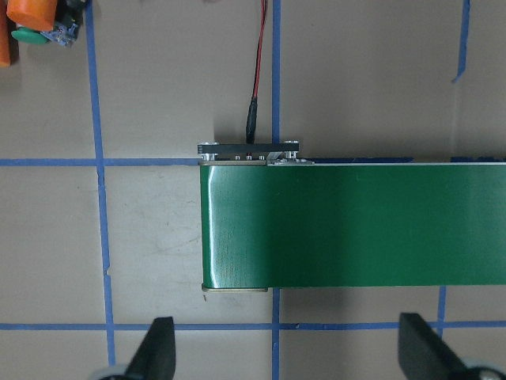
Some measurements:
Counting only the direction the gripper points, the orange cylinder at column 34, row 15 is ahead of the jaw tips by 27.7 cm.
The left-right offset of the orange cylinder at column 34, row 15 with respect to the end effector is 26.3 cm to the left.
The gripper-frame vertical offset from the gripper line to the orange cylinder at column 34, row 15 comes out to 22.9 cm up.
